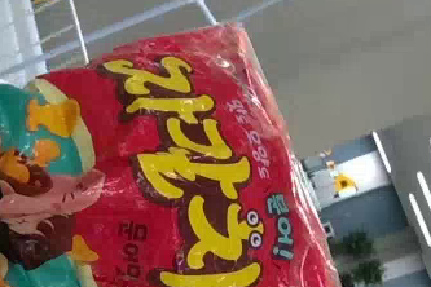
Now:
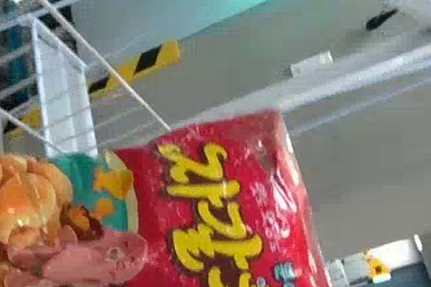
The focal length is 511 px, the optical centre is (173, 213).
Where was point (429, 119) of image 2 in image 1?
[374, 0]
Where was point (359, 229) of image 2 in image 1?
[313, 126]
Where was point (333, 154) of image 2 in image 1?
[281, 43]
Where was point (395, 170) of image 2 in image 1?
[342, 54]
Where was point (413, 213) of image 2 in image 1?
[366, 107]
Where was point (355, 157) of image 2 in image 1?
[302, 44]
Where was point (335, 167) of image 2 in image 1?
[283, 56]
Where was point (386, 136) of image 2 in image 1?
[332, 20]
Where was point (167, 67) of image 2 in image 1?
out of view
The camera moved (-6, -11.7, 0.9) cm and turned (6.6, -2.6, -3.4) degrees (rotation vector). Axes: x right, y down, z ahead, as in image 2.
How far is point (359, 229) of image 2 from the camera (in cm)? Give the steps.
Match in image 1: (313, 126)
Lens distortion: small
Corrected for the turn = (313, 126) rotated by (-6.6, 2.6, 3.4) degrees = (340, 194)
Parallax in y = 194 - 229 = -35 px
Pixels from centre = 194 - 213 = -19 px
Depth = (focal length · move down - pixels from centre · move ahead) / parallax = (511 · (-11.7) - (-19) · 0.9) / (-35) = (-5978.7 - (-17.1)) / (-35) = -5961.6 / (-35) = 170.3 cm
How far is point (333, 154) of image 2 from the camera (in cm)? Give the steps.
Match in image 1: (281, 43)
Lens distortion: small
Corrected for the turn = (281, 43) rotated by (-6.6, 2.6, 3.4) degrees = (310, 112)
Parallax in y = 112 - 154 = -42 px
Pixels from centre = 112 - 213 = -101 px
Depth = (focal length · move down - pixels from centre · move ahead) / parallax = (511 · (-11.7) - (-101) · 0.9) / (-42) = (-5978.7 - (-90.9)) / (-42) = -5887.8 / (-42) = 140.2 cm
